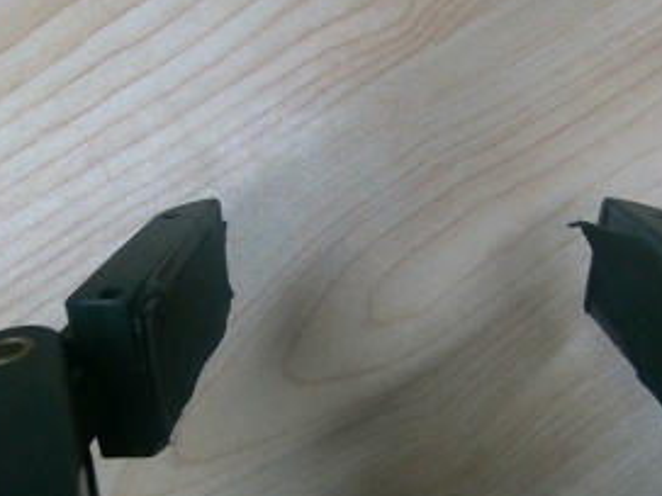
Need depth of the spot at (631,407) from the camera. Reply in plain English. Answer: That's 10.7 centimetres.
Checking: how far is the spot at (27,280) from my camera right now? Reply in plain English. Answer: 13.4 centimetres.
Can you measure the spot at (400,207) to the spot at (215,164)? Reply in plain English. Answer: Somewhere around 4.6 centimetres.
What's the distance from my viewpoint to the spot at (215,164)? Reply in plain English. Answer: It's about 13.1 centimetres away.
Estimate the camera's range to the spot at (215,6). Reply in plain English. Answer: That's 13.8 centimetres.
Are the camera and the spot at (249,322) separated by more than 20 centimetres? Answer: no
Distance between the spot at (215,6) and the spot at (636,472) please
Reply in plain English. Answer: Around 14.7 centimetres.
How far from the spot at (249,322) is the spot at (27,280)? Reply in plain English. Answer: Looks like 5.6 centimetres.
